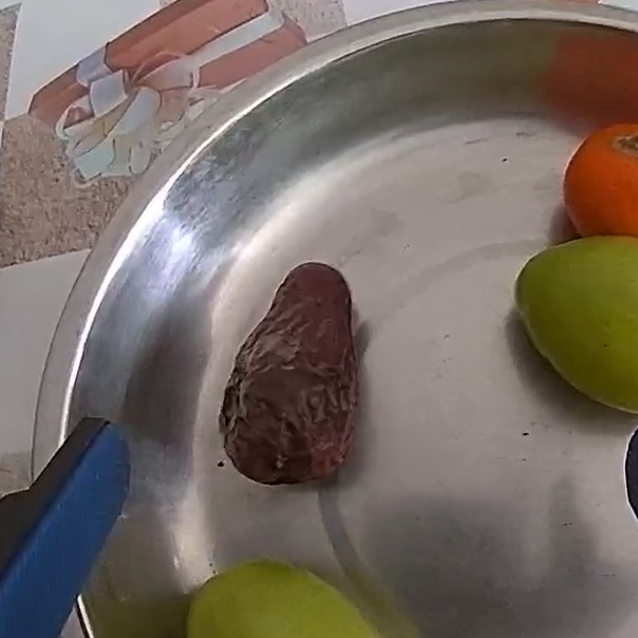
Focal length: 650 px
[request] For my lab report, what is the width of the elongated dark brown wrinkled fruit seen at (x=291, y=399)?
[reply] 0.03 m
